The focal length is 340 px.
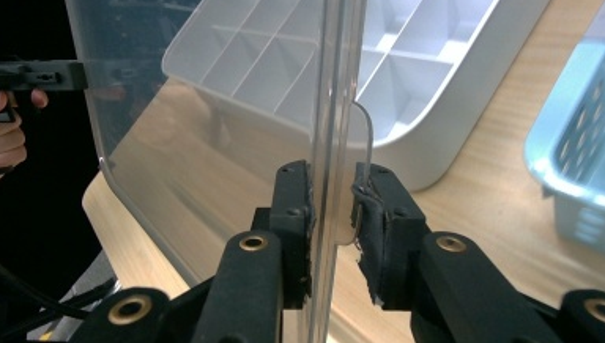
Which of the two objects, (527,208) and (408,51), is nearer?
(527,208)

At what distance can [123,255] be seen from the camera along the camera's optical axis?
380mm

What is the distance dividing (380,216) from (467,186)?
0.540 feet

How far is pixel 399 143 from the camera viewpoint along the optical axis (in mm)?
173

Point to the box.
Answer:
[443,52]

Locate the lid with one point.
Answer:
[207,139]

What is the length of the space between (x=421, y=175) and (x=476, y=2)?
14.4cm

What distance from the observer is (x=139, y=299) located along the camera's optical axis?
5.9 cm

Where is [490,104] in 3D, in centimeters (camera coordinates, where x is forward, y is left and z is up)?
(23.5, -13.0, 4.6)

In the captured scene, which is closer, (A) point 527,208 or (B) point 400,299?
(B) point 400,299

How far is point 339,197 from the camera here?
0.295 ft

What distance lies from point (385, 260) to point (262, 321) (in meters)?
0.035

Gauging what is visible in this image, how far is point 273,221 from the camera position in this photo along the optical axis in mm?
75

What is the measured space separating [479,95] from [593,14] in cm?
10.1

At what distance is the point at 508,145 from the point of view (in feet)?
0.712

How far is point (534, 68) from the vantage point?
230 millimetres

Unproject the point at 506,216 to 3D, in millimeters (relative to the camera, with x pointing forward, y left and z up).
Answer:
(200, -120, -26)

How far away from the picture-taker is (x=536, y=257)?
18.4cm

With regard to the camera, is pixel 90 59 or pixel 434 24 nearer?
pixel 434 24
